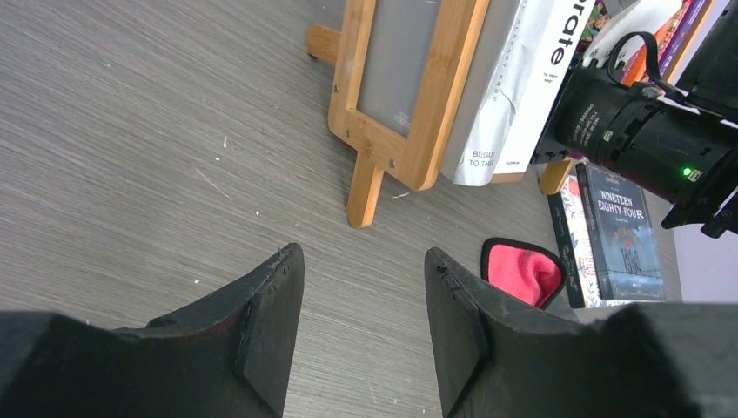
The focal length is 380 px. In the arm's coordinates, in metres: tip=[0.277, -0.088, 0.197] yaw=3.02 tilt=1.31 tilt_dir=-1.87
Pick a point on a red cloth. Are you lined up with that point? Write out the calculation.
Red cloth: at (521, 267)
Where the gripper would land, going straight down: (235, 307)
Error right in the image ≈ 0.341 m
Error up in the image ≈ 0.072 m
Image right, in the arm's axes = (cos(yaw), sin(yaw)) = (cos(3.02), sin(3.02)) = (-0.993, 0.121)
Image up, in the arm's axes = (-sin(yaw), cos(yaw)) = (-0.121, -0.993)
Move = error right · image right + error up · image up = 0.341 · (-0.993, 0.121) + 0.072 · (-0.121, -0.993) = (-0.347, -0.030) m
Target = tip + move = (0.277, -0.088) + (-0.347, -0.030) = (-0.070, -0.118) m
Distance to move = √((-0.347)² + (-0.030)²) = 0.348 m
Lined up (within 0.02 m)? 0.348 ≥ 0.02, so no
